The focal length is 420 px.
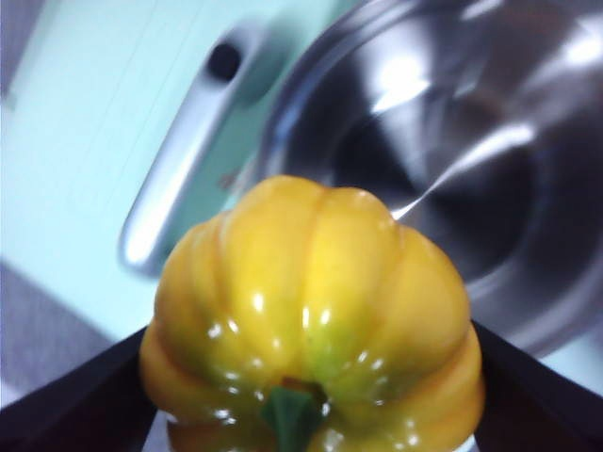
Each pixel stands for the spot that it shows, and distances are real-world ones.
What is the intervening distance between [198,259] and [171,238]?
143 mm

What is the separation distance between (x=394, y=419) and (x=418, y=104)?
0.520 ft

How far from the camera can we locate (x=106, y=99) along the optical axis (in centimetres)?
25.0

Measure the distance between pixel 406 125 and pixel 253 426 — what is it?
16.3cm

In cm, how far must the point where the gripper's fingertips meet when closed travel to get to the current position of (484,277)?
11.3

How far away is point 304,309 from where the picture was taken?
73mm

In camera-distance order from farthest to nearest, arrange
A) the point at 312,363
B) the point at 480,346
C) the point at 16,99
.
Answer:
1. the point at 16,99
2. the point at 480,346
3. the point at 312,363

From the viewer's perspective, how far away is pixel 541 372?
0.281 ft

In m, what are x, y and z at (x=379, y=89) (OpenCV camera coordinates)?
(0.032, -0.062, 0.196)

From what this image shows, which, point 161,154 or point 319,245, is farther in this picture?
point 161,154

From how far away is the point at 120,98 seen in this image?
0.813 ft

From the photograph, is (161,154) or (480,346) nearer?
(480,346)

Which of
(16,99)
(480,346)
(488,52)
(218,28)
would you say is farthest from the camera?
(16,99)

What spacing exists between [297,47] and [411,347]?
0.190m

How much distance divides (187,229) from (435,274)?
169mm

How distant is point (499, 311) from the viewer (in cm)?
19.0

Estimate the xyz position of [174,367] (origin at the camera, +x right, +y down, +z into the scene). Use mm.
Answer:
(-26, 27, 82)

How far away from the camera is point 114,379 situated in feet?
0.293

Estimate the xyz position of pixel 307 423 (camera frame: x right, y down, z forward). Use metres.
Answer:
(0.000, 0.033, 0.071)

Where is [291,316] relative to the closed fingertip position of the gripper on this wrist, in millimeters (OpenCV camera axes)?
(-4, -14, -50)

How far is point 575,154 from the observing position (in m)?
0.175

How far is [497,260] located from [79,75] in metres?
0.254

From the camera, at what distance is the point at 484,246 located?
202mm

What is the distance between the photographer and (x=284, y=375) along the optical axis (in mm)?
73

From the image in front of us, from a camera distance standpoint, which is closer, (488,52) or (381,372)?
(381,372)

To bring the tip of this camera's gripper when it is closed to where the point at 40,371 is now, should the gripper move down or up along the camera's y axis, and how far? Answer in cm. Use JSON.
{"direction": "down", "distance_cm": 9.9}

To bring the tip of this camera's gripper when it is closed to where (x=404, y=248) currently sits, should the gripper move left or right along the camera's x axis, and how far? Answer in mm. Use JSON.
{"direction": "right", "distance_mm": 19}
